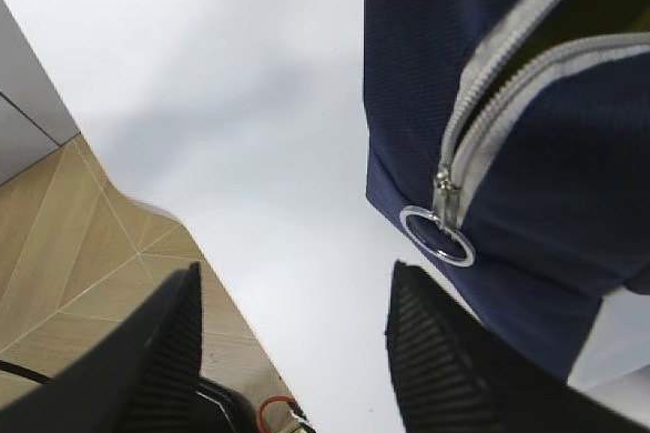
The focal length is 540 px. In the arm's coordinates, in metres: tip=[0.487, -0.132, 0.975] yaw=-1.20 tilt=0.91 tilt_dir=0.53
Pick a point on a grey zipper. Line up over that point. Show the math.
Grey zipper: at (569, 58)
Spot straight below the gripper: (354, 390)
Gap right in the image ≈ 0.063 m
Gap up in the image ≈ 0.044 m
Image right, in the arm's axes = (cos(yaw), sin(yaw)) = (cos(-1.20), sin(-1.20)) = (0.362, -0.932)
Image up, in the arm's axes = (-sin(yaw), cos(yaw)) = (0.932, 0.362)
Move = gap right × image right + gap up × image up = 0.063 × (0.362, -0.932) + 0.044 × (0.932, 0.362) = (0.064, -0.043) m
Target = tip + move = (0.487, -0.132) + (0.064, -0.043) = (0.551, -0.175) m
Distance to move = √(0.064² + (-0.043)²) = 0.077 m
Lined up before the move (within 0.02 m)? 0.077 ≥ 0.02, so no
